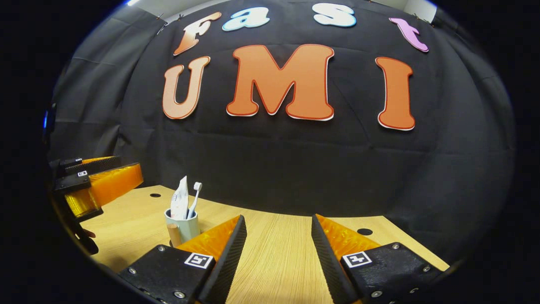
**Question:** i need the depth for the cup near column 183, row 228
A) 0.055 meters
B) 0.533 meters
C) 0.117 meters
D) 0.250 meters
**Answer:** D) 0.250 meters

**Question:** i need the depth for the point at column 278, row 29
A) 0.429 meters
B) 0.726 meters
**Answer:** A) 0.429 meters

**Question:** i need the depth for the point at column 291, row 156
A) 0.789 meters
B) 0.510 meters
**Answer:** B) 0.510 meters

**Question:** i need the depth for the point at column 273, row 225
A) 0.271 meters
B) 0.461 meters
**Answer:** B) 0.461 meters

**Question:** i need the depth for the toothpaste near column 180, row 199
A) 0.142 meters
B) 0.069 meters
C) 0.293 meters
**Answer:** C) 0.293 meters

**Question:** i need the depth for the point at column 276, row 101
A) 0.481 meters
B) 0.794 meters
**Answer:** A) 0.481 meters

